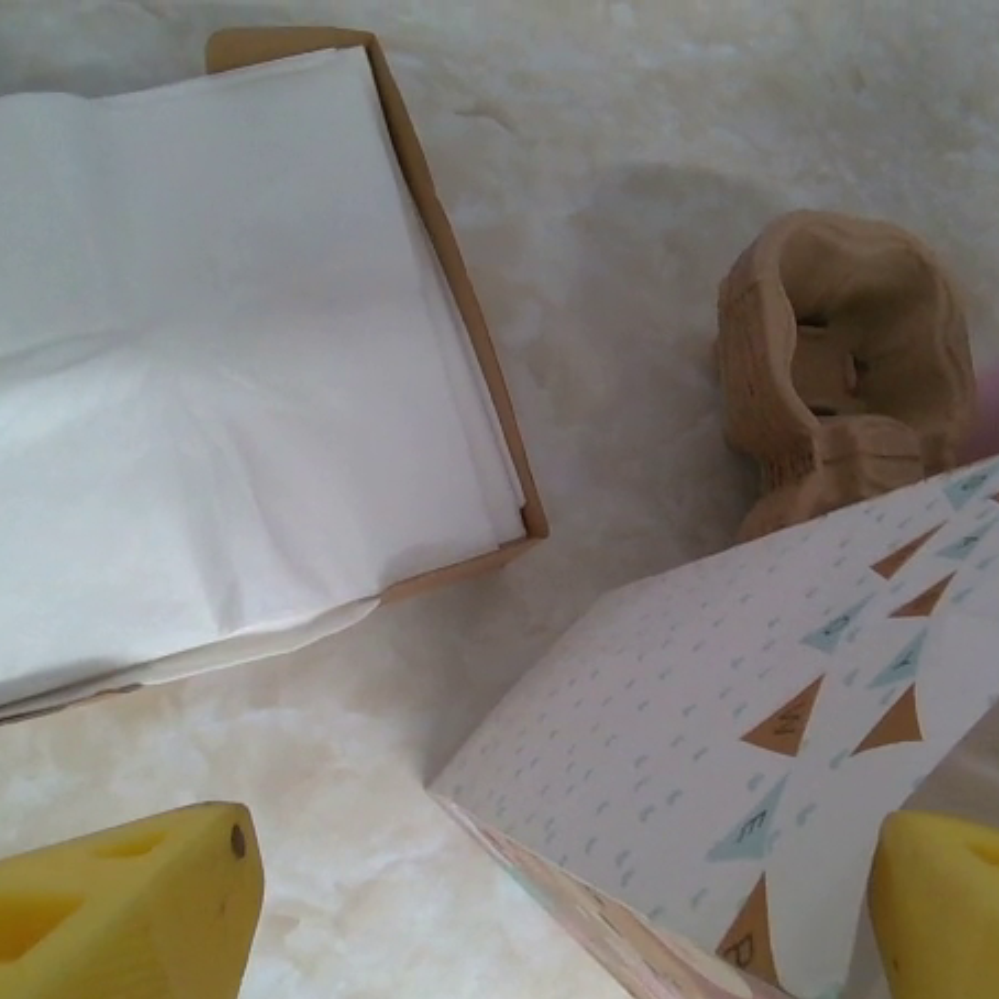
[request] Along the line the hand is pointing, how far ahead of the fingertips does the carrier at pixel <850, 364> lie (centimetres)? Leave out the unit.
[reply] 32.3
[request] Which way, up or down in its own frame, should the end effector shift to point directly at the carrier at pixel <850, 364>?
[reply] down
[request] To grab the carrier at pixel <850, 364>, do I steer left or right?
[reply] right
